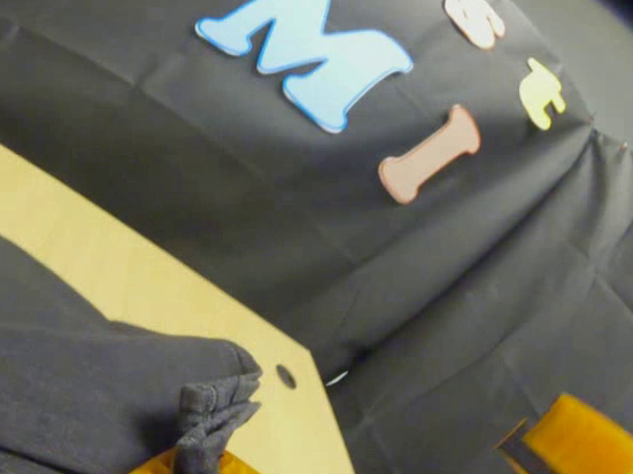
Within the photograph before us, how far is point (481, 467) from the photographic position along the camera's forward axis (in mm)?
704

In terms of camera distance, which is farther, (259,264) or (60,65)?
(259,264)

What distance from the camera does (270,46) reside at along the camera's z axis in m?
0.72

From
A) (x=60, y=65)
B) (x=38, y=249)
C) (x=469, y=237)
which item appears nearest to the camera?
(x=38, y=249)

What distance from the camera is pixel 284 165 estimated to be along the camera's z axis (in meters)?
0.85

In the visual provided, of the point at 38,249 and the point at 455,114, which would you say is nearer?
the point at 38,249

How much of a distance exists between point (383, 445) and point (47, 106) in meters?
1.25

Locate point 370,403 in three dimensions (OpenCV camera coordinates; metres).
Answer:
(0.178, 0.505, 0.925)

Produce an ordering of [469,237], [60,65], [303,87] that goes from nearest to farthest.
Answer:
[60,65] < [303,87] < [469,237]

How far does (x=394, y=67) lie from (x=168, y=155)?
0.62 m

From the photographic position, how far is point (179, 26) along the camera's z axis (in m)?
0.64

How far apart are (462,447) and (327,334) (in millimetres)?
590

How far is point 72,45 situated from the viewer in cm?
56.0

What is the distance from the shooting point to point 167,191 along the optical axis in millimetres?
780

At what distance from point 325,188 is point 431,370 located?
61.4 cm

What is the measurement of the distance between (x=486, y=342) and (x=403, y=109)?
0.71 metres

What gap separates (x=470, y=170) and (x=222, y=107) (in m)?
0.72

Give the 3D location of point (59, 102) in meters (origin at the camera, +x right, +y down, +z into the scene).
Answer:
(-0.501, -0.360, 0.597)

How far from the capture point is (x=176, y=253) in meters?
0.86

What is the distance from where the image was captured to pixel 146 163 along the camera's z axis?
28.89 inches

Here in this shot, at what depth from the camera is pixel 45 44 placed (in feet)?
1.74

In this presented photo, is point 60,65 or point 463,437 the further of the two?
point 463,437

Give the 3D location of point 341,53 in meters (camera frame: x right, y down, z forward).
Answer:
(0.098, -0.497, 0.786)
